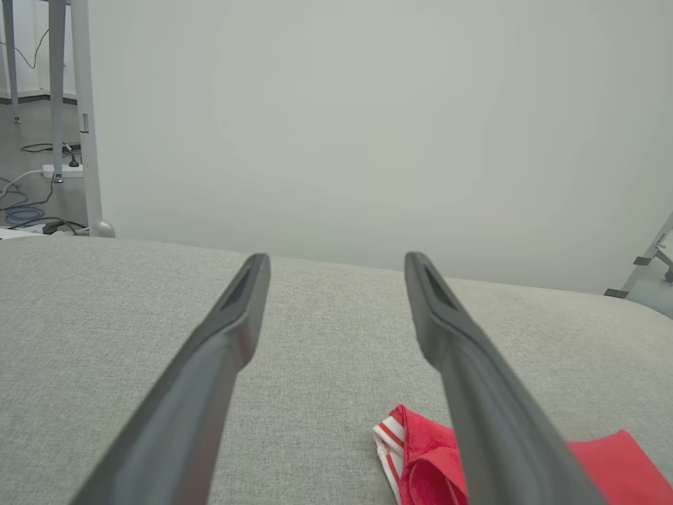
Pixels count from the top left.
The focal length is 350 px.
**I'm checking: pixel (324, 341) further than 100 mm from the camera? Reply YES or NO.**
YES

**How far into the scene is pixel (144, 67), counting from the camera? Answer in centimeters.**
Somewhere near 55.5 cm.

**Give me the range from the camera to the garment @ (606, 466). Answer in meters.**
The depth is 0.264 m.

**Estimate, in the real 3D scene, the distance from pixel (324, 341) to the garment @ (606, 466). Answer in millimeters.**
It comes to 245 mm.

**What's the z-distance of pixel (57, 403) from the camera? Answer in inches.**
Approximately 9.0 in.

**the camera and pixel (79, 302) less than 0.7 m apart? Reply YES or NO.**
YES

